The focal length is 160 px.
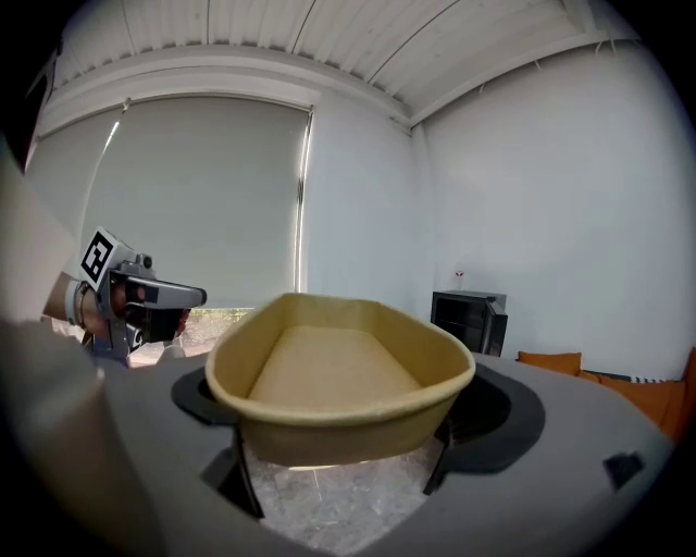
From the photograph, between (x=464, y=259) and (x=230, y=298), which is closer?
(x=230, y=298)

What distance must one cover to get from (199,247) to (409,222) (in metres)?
1.57

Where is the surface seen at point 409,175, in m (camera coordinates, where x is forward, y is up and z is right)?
(1.371, 0.938, 0.569)

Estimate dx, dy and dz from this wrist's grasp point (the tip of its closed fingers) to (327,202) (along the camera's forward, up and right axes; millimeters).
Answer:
(892, 513, -130)

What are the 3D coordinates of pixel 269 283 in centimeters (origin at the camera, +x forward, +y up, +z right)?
(100.9, -5.7, -52.2)

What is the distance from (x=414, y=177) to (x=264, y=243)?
145.9cm

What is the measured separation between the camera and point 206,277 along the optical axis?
82.1 centimetres

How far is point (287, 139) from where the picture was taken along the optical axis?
1.01 meters

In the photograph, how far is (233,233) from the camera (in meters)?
0.89

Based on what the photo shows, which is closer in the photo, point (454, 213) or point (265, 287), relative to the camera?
point (265, 287)

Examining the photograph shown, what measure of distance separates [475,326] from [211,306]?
65.97 inches

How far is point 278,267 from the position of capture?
103.8 cm

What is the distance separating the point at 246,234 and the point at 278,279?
0.36m

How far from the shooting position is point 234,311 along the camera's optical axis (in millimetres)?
887

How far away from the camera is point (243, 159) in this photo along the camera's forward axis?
2.881 ft

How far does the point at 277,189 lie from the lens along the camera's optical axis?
3.321 ft

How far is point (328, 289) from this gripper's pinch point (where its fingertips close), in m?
0.92

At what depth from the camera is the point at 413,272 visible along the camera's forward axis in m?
1.38

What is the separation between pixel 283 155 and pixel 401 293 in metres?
1.42

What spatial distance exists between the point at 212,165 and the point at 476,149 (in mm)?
1941

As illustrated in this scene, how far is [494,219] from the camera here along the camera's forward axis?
2.941ft

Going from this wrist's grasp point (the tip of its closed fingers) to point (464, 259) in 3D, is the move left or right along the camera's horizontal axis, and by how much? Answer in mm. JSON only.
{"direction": "right", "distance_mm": 894}

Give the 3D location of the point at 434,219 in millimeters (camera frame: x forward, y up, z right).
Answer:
(1321, 491, 753)

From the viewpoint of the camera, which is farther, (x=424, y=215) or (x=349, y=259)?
(x=424, y=215)

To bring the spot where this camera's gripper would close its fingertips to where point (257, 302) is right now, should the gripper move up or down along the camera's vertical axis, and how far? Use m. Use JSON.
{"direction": "down", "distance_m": 0.130}
